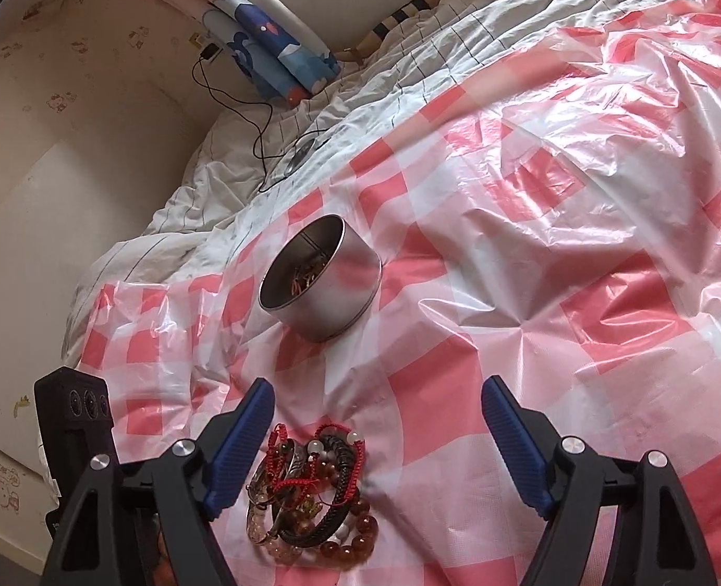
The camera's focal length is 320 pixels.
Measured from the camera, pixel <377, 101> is 0.546 m away.
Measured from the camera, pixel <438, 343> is 0.165 m away.
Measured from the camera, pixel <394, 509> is 0.135 m away.
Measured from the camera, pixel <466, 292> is 0.178 m away.
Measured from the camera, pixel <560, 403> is 0.108 m away.
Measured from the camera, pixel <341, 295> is 0.236 m away.
